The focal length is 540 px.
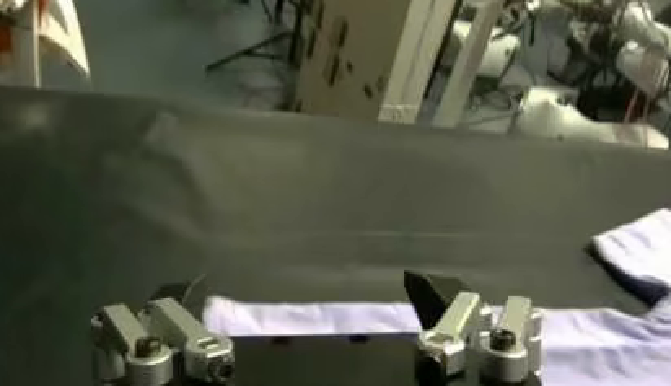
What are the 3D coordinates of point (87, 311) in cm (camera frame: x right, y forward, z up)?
(-13.8, 28.8, -6.6)

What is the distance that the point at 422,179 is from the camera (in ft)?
1.585

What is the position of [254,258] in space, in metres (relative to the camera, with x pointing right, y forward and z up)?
(-0.054, 0.354, -0.043)

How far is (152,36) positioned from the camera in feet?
8.016

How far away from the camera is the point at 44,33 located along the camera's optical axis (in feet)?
2.986

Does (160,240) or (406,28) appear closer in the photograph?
(160,240)

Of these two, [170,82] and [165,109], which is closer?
[165,109]

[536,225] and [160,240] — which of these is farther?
[536,225]

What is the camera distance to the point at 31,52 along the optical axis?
2.972ft

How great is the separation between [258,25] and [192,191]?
2684 millimetres

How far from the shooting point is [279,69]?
8.134 feet

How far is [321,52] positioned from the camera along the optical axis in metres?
1.771

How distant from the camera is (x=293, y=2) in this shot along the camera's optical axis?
3.170 m

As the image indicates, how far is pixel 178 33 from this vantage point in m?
2.551

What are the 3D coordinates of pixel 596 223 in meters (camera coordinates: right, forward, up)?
(0.231, 0.499, -0.026)

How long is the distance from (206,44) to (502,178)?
2244 mm

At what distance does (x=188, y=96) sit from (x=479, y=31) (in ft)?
3.746

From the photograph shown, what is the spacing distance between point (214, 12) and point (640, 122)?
6.986 feet

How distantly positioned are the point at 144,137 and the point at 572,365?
1.139 feet

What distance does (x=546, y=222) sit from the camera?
480 millimetres

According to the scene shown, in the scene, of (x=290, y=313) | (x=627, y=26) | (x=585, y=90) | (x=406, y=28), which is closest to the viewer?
(x=290, y=313)

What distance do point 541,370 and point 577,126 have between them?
79.20 inches

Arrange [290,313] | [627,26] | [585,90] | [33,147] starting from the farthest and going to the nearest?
[585,90] > [627,26] > [33,147] > [290,313]
